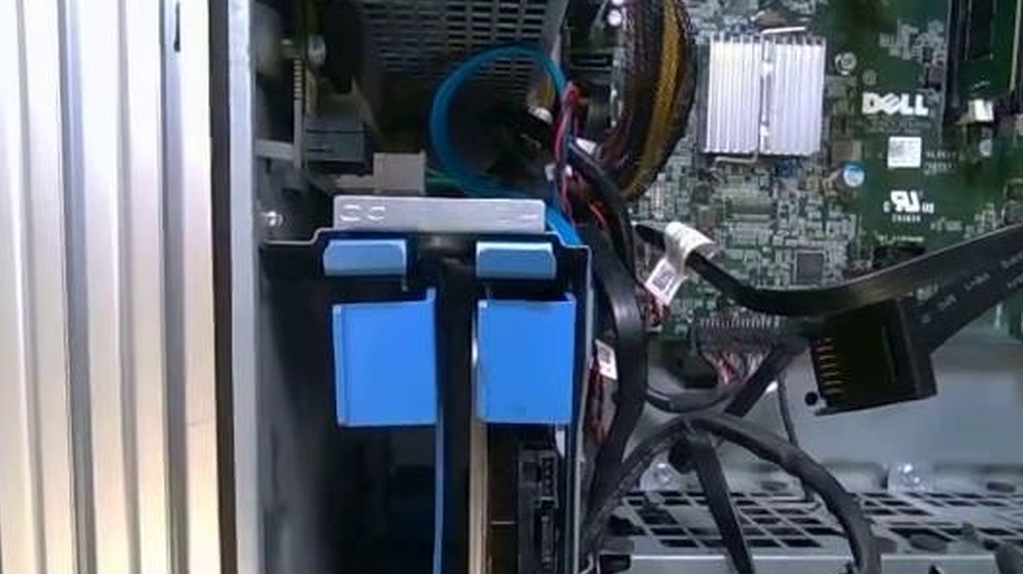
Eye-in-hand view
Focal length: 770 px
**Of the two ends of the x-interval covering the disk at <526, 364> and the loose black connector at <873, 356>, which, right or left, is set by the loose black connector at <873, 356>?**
right

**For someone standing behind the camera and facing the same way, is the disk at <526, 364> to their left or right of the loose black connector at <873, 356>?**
left

